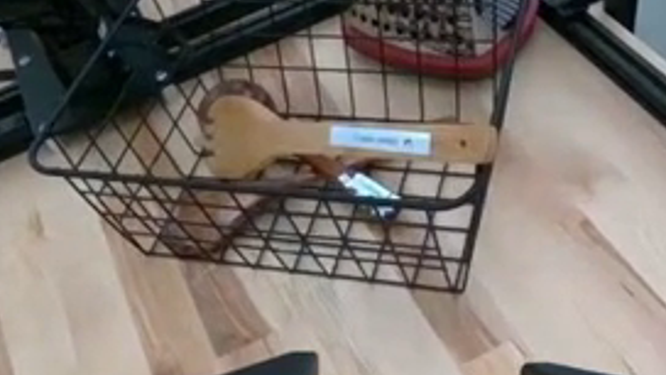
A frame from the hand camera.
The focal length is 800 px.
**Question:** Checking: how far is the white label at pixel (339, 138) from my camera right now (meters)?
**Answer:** 0.500

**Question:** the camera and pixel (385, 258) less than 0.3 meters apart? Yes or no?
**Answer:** No.

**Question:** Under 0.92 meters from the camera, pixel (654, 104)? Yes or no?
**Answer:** Yes.

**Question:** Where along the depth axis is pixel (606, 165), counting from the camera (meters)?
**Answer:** 0.567

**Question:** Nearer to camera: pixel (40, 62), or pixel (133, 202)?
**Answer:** pixel (133, 202)

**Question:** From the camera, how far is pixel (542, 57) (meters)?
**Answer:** 0.658

